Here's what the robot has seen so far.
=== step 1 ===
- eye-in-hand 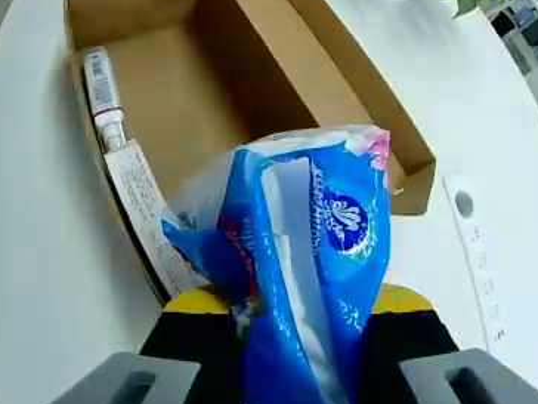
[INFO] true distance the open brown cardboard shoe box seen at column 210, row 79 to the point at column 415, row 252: 30 cm
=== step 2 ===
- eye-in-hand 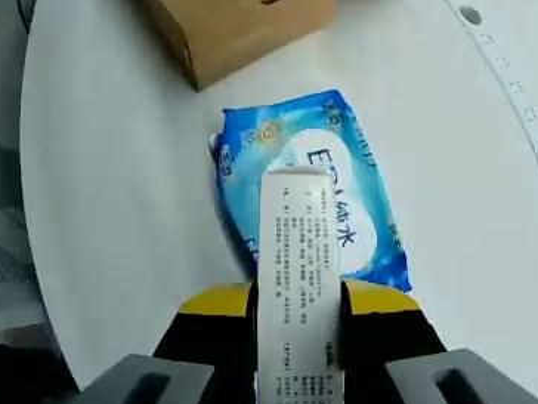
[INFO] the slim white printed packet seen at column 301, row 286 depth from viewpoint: 10 cm
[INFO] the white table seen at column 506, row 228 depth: 27 cm
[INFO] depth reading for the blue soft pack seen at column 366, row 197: 23 cm
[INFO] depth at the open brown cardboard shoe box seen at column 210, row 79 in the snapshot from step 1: 30 cm
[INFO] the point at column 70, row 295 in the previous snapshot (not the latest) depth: 21 cm
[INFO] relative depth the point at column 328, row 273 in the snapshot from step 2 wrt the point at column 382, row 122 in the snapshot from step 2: -18 cm
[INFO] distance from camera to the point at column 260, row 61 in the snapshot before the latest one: 25 cm
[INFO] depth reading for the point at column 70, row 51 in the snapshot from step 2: 27 cm
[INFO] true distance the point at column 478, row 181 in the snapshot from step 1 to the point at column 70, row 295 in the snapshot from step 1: 53 cm
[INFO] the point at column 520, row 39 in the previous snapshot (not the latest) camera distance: 253 cm
